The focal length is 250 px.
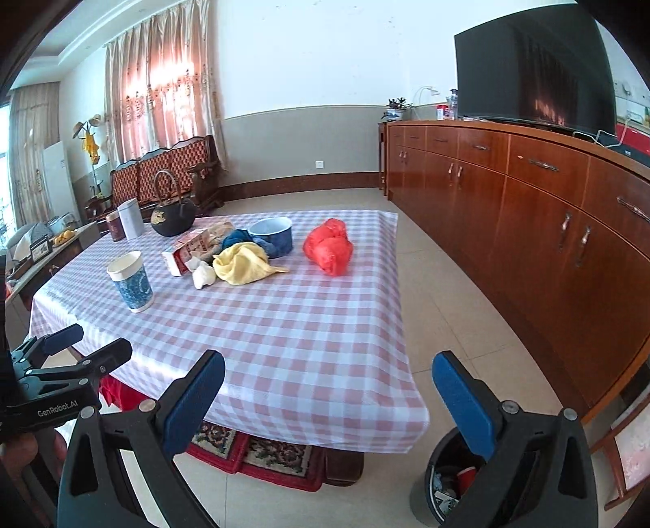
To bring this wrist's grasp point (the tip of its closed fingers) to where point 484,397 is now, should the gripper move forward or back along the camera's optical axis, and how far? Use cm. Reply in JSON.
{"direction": "back", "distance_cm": 6.1}

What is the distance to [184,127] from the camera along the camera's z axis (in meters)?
2.112

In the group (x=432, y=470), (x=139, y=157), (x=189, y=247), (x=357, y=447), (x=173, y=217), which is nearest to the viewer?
(x=357, y=447)

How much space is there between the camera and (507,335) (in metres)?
0.790

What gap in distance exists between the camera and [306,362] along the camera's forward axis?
0.792ft

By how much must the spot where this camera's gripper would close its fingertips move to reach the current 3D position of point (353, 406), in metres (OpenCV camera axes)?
(0.022, 0.075, 0.069)

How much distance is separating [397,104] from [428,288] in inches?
78.80

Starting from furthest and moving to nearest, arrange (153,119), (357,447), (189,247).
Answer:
(153,119)
(189,247)
(357,447)

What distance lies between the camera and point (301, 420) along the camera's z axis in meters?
0.208

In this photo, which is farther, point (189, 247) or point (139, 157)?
point (139, 157)

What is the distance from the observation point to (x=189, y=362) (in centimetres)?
24.0

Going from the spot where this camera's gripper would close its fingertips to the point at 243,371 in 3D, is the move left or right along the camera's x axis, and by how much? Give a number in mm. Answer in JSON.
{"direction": "left", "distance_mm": 87}

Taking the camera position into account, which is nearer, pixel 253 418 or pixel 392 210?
pixel 253 418

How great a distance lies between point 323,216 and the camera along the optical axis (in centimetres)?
60.8

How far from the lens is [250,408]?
217mm

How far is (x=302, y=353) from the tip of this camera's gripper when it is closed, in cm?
13.1

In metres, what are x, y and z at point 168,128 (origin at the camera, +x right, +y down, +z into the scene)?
(-1.861, -1.775, 2.076)

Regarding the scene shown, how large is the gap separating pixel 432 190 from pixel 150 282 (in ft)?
4.939

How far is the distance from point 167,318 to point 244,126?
268.1cm

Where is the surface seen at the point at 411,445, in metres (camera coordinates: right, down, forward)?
(0.094, 0.186, 0.224)

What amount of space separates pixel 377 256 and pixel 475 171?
2.966ft

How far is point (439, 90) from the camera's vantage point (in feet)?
5.030

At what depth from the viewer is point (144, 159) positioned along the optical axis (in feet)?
7.025

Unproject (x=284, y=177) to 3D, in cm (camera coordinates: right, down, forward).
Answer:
(-48.4, -114.7, 260.5)

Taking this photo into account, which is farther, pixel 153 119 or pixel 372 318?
pixel 153 119

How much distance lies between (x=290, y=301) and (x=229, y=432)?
401mm

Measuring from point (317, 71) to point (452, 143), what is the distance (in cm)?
191.2
